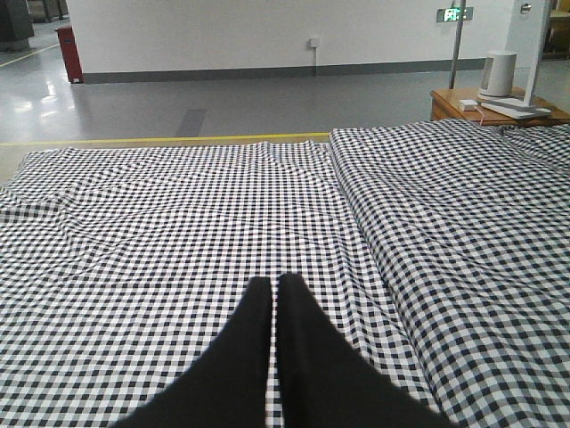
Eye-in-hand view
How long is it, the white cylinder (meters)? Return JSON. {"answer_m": 0.19}
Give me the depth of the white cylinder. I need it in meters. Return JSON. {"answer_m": 1.87}
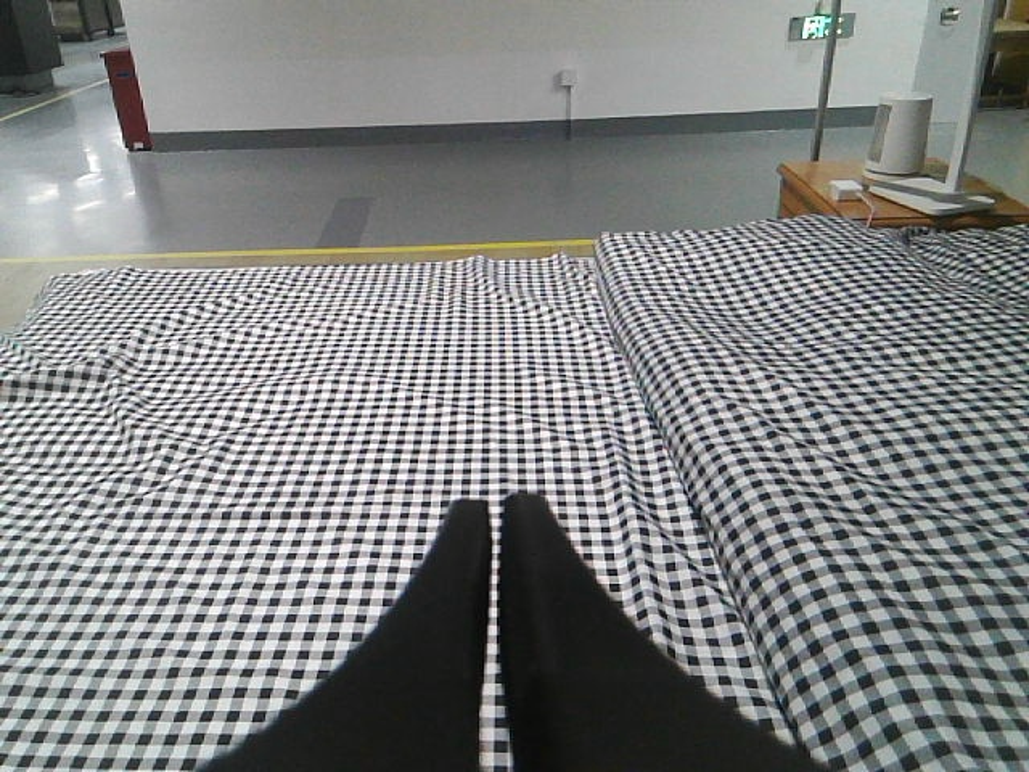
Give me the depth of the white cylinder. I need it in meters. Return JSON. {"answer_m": 1.86}
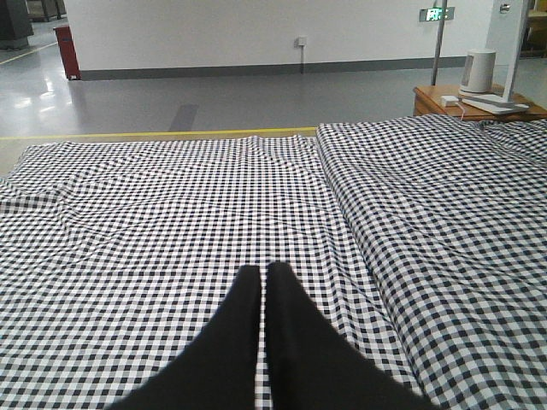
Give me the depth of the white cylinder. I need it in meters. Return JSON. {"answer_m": 1.86}
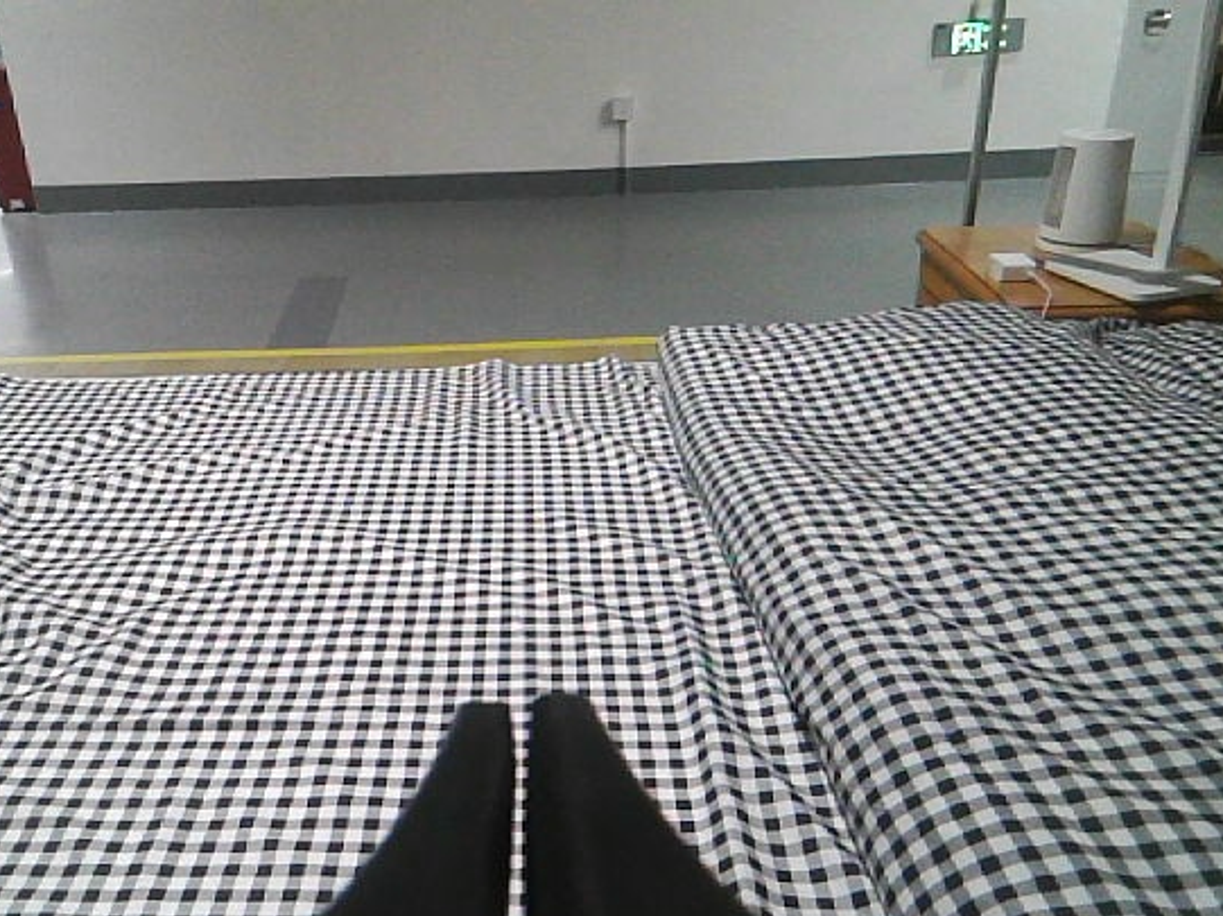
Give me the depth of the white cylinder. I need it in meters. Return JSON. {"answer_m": 1.86}
